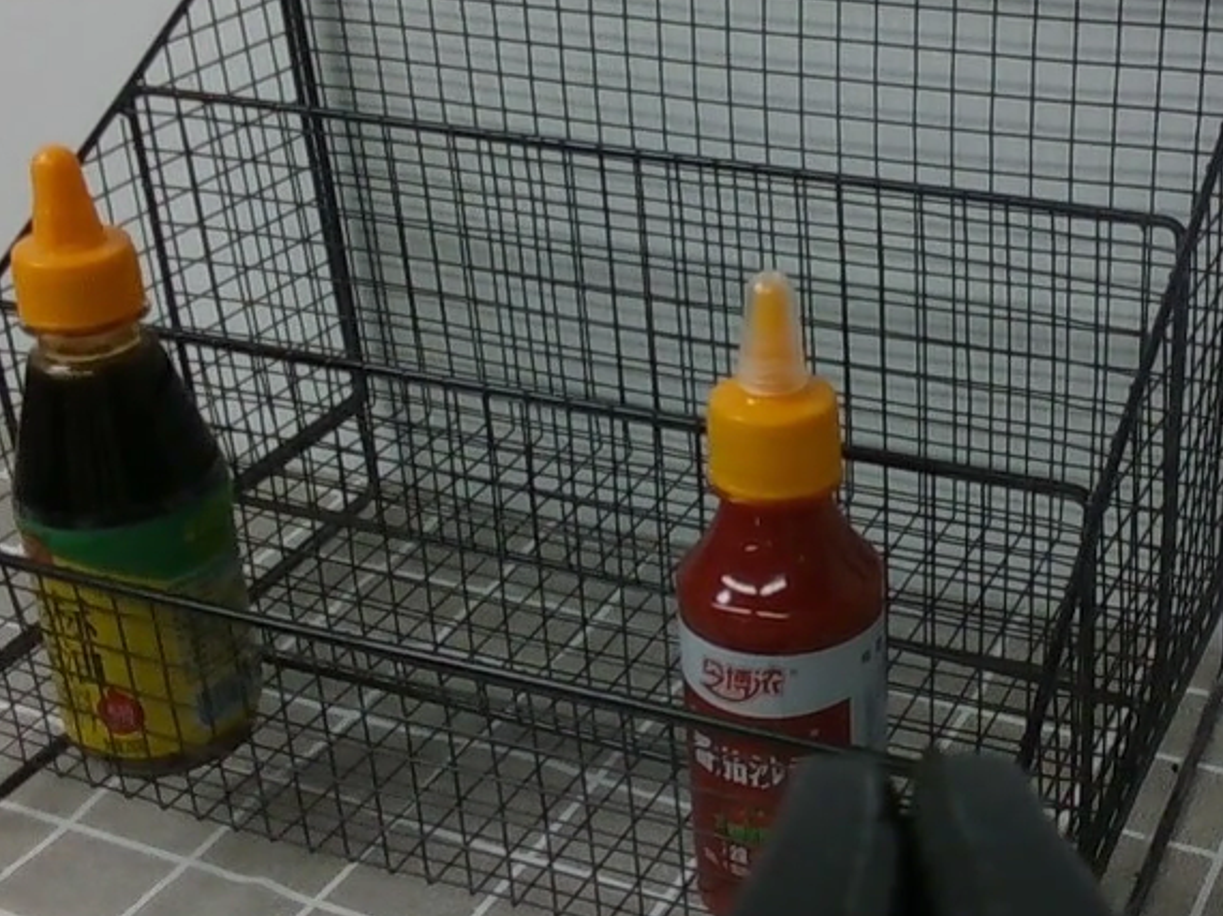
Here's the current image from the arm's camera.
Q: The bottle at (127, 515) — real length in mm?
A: About 185 mm, I think.
